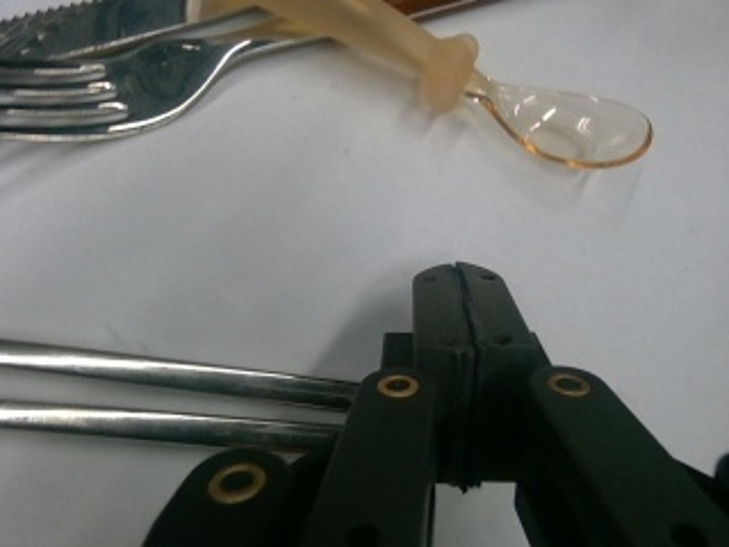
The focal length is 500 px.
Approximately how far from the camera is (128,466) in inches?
3.72

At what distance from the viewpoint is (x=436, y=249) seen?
0.119 metres

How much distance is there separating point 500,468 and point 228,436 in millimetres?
53

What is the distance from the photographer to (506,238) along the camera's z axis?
123 millimetres

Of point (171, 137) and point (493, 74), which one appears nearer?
point (171, 137)

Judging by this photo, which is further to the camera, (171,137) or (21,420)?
(171,137)

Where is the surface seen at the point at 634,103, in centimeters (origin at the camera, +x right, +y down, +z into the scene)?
(8.5, -5.3, 14.7)

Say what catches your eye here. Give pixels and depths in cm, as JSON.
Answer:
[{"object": "table", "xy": [269, 229], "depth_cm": 11.6}, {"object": "metal chopsticks", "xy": [133, 368], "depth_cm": 10.1}]

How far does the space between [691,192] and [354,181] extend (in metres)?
0.100

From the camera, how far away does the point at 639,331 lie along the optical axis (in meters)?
0.118

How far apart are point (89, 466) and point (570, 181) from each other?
0.423 feet

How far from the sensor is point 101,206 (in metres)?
0.113

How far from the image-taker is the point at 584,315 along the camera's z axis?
0.118 meters

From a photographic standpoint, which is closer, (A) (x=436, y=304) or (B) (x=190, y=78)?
(A) (x=436, y=304)

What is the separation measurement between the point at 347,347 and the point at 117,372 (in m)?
0.045

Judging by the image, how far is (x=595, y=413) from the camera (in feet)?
0.199

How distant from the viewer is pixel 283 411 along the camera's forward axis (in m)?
0.101

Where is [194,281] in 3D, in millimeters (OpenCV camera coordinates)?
(-36, 2, 109)
